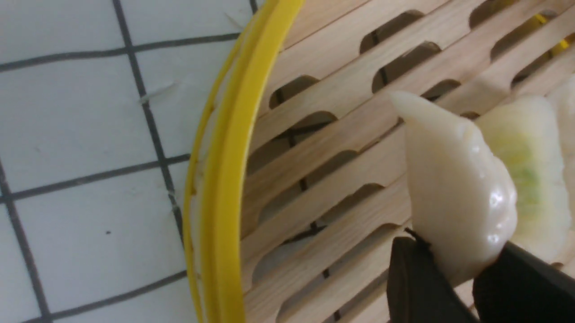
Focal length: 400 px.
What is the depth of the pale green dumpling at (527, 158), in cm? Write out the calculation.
Physical size ≈ 5.7 cm
Edge pixels: (511, 103), (556, 255)
Apparent size = √((556 - 511)² + (255 - 103)²) = 159 px
Depth = focal length × physical size / apparent size = 400 × 5.7 / 159 = 14.3 cm
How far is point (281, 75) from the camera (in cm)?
14.0
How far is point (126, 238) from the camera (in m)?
0.14
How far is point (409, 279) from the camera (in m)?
0.09
